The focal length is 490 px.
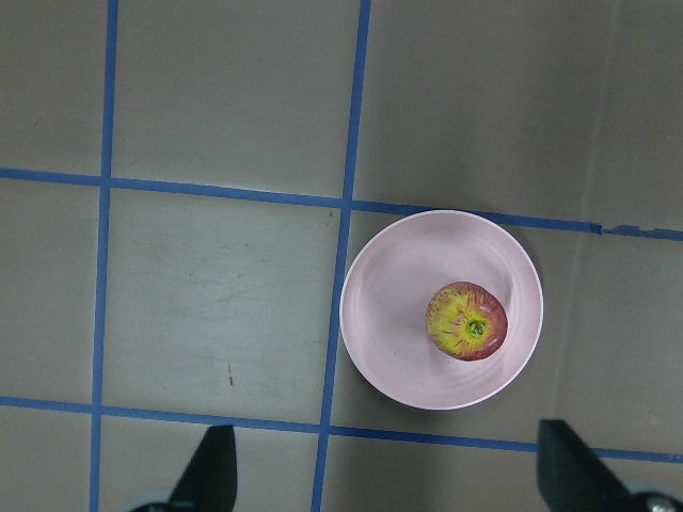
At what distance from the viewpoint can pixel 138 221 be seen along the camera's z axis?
49.6 cm

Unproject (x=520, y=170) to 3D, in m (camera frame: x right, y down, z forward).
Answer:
(0.174, -0.085, 0.492)

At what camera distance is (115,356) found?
514 millimetres

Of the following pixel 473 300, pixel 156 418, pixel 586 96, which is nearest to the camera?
pixel 473 300

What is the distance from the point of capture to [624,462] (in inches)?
20.92

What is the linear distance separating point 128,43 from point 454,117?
324mm

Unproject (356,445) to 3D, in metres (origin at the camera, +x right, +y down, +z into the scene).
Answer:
(0.012, 0.204, 0.527)

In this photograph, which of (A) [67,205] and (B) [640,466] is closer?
(A) [67,205]

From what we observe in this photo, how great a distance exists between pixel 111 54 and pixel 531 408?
556 mm

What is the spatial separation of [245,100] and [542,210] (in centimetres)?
31.5

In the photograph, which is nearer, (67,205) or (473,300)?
(473,300)

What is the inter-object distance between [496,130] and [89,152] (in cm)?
40.3

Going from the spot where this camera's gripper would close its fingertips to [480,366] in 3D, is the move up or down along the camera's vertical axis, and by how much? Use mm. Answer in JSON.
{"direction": "down", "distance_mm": 56}

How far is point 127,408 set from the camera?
1.709 feet

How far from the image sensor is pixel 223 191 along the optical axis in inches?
19.40

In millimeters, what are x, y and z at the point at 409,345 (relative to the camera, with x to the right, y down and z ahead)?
(65, 93, 509)

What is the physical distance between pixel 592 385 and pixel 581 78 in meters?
0.32

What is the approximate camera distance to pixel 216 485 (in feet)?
0.41

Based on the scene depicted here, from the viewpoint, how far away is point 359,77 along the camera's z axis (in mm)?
480

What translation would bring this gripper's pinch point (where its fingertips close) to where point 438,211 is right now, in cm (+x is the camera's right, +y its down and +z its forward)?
(7.6, -10.0, 31.0)

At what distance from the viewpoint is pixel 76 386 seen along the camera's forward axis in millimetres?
518

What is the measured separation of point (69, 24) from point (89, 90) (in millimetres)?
64

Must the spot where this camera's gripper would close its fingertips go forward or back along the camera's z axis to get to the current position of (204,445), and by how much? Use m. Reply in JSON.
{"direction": "back", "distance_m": 0.027}

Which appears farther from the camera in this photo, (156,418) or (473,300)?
(156,418)

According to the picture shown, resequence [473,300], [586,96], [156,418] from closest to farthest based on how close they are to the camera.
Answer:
[473,300] < [586,96] < [156,418]

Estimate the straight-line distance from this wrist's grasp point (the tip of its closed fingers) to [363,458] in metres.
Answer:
0.40

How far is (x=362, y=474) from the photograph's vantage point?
532 mm
